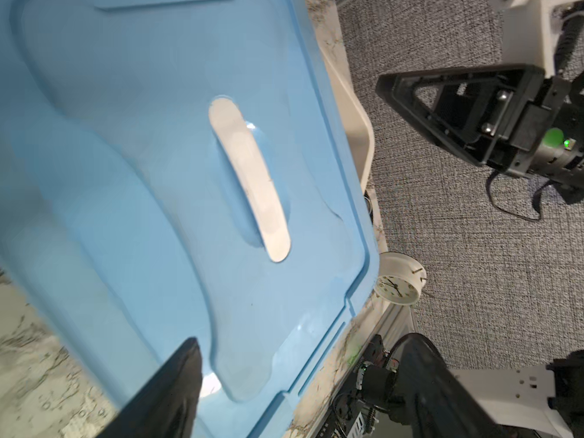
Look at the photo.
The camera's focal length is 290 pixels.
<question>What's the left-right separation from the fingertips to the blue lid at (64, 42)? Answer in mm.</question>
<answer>left: 103 mm</answer>
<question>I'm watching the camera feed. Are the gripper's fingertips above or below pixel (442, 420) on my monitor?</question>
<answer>above</answer>
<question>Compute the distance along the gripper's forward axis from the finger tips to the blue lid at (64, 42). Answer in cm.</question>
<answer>8.2 cm</answer>
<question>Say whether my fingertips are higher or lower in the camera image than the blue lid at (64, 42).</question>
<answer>lower</answer>
